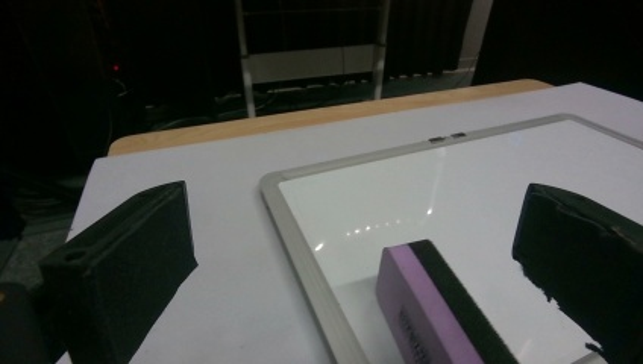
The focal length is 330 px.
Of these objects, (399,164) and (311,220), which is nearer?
(311,220)

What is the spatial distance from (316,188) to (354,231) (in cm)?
6.6

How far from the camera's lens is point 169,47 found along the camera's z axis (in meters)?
1.55

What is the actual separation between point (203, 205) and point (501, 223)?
265mm

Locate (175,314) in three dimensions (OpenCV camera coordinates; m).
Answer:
(-0.097, 0.088, 0.218)

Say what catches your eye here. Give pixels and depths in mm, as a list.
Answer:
- eraser (437,304): 159 mm

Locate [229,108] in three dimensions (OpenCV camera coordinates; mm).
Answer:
(-512, -412, 1831)

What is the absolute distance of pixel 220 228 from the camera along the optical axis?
0.933ft

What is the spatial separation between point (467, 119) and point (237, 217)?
14.02 inches

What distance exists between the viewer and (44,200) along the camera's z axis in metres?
1.30

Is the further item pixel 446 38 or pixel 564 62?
pixel 446 38

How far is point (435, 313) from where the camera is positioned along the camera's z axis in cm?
15.5

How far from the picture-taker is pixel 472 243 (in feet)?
0.86

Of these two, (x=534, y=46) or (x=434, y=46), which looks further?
(x=434, y=46)

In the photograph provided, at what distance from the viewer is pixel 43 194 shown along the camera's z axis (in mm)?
1164

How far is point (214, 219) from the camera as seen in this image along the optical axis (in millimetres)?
294

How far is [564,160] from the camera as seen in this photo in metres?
0.37

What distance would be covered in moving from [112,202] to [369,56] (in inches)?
71.55
